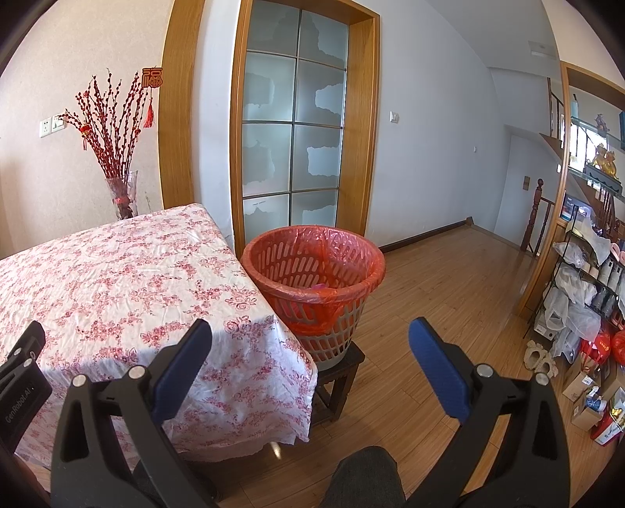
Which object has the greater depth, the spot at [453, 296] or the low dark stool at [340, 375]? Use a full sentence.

For the spot at [453, 296] versus the low dark stool at [340, 375], the deeper object is the spot at [453, 296].

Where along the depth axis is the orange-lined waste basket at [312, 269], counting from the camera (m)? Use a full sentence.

As far as I can tell, the orange-lined waste basket at [312, 269] is 0.63 m from the camera.

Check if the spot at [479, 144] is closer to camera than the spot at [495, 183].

yep

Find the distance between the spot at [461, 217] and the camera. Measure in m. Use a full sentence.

The distance between the lens and the spot at [461, 217] is 3.04 m.

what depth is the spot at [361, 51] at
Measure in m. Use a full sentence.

Relative to the camera, the spot at [361, 51] sits at a depth of 1.29 m.

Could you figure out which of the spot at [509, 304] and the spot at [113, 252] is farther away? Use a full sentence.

Measured from the camera, the farther of the spot at [509, 304] and the spot at [113, 252] is the spot at [509, 304].

